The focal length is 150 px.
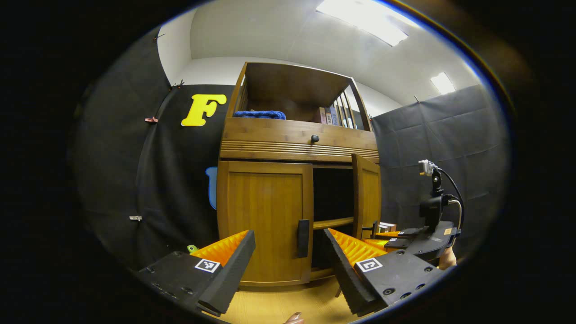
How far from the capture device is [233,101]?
0.465m

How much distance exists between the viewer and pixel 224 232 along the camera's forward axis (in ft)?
1.095

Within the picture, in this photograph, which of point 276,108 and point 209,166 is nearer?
point 209,166

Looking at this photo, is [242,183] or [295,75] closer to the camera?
[242,183]

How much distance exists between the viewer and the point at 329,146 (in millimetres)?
453

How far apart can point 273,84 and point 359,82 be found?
2190mm

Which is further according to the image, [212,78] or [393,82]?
[393,82]

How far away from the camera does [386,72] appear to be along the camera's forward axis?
151.2cm

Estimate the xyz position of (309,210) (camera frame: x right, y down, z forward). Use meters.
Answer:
(0.069, 0.156, 0.399)

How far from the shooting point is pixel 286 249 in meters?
0.365

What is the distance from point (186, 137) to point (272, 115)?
0.627 meters

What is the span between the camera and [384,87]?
191.6cm

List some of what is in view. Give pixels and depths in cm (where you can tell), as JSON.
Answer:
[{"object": "blue cloth", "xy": [259, 115]}, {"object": "dark upright handle", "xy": [303, 237], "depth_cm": 36.0}, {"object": "round knob", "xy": [315, 139], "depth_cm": 44.1}, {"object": "wooden shoe cabinet", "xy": [297, 134], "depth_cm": 44.5}]

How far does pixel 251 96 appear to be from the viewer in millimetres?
833

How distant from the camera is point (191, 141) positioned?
0.748 metres

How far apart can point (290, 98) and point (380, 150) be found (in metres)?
1.005

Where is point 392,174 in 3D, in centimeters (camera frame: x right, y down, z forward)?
(94.3, 10.9, 102.5)

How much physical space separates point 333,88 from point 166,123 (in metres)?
1.134
